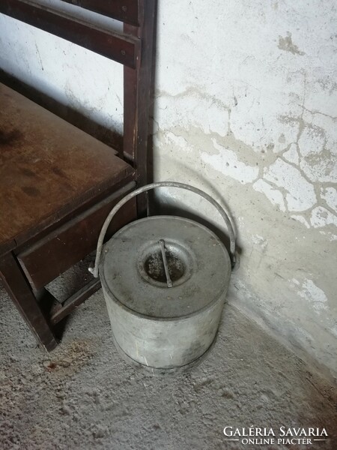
<question>Who's farther from the camera here, the galvanized bucket at (164, 285) or point (95, 305)?
A: the galvanized bucket at (164, 285)
B: point (95, 305)</question>
<answer>B</answer>
<question>distance camera point (98, 155)
A: 57 cm
B: 108 cm</question>
<answer>B</answer>
<question>If I'm looking through this camera, how far away is point (106, 168)?
A: 33 cm
B: 72 cm
C: 105 cm
D: 49 cm</question>
<answer>C</answer>
<question>Camera distance of point (308, 218)?
A: 334 cm
B: 98 cm
C: 181 cm</question>
<answer>B</answer>
<question>How far are point (308, 218) and the galvanized bucket at (164, 285) from each other?
A: 31 cm
B: 17 cm
C: 58 cm
D: 105 cm</question>
<answer>A</answer>
<question>Measure how far point (98, 155) and point (106, 168) are from each other.
A: 2 cm
B: 5 cm</question>
<answer>B</answer>
